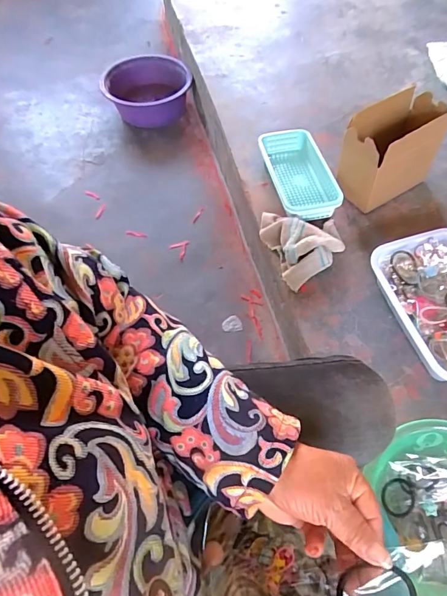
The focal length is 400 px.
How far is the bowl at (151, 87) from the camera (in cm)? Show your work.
Opposite edges: (99, 87), (191, 87)
True size ≈ 30.7 cm
Size in pixels = 191 - 99 = 92 px
Distance from the camera = focal length * true size / size in pixels = 400 * 30.7 / 92 = 133.5 cm
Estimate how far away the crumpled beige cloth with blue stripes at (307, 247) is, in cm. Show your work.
Opposite edges: (262, 213), (303, 286)
True size ≈ 17.2 cm
Size in pixels = sqrt((303 - 262)^2 + (286 - 213)^2) = 84 px
Distance from the camera = focal length * true size / size in pixels = 400 * 17.2 / 84 = 81.9 cm
